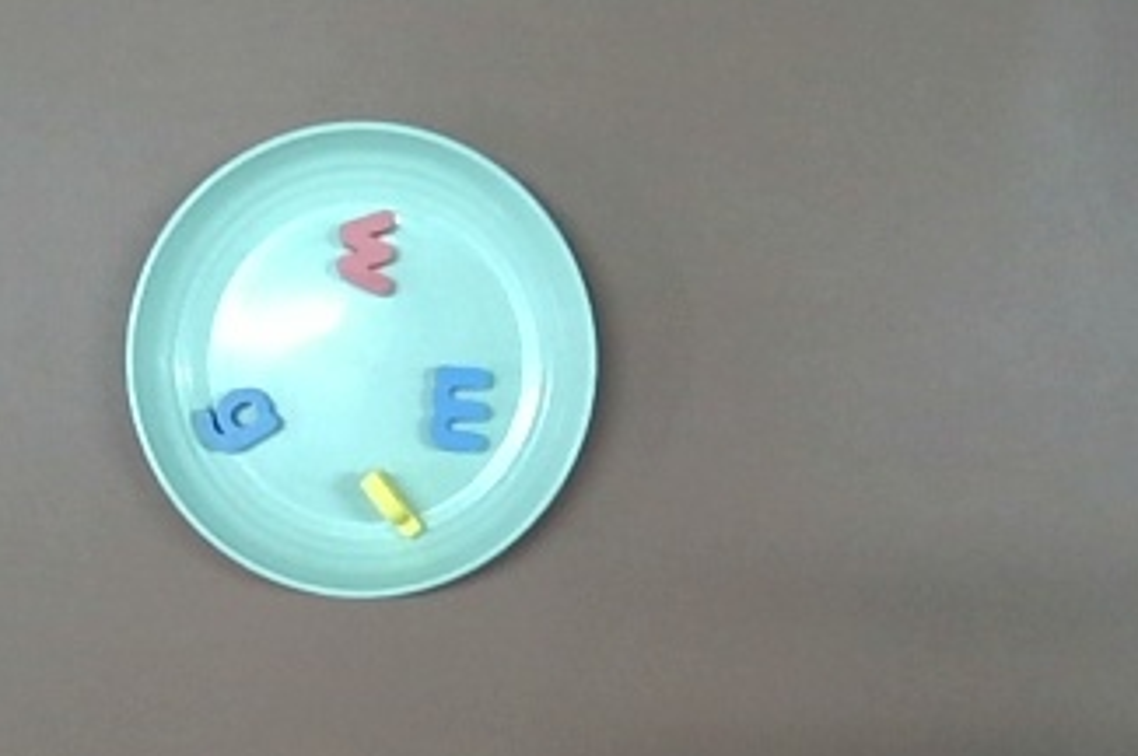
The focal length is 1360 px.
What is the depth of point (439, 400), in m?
0.592
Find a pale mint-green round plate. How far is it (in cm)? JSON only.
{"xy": [362, 362], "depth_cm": 59.3}
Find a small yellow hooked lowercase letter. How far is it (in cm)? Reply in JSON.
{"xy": [379, 488], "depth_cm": 59.2}
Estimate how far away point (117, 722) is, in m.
0.621
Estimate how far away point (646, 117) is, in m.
0.583
